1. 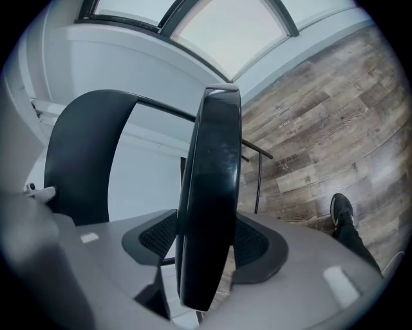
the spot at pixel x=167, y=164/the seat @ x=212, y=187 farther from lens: The spot at pixel x=167, y=164
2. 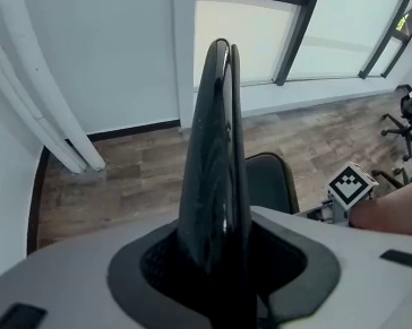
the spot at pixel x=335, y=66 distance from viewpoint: 1.533 m
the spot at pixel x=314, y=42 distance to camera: 1.182 m
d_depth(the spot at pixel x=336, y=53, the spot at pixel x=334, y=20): 0.379 m
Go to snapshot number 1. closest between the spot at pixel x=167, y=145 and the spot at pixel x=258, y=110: The spot at pixel x=258, y=110
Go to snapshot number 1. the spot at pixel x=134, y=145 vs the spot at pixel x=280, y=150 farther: The spot at pixel x=134, y=145
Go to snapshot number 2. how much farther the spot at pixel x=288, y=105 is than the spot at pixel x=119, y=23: 0.851 m
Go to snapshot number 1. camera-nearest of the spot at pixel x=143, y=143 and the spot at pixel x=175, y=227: The spot at pixel x=175, y=227
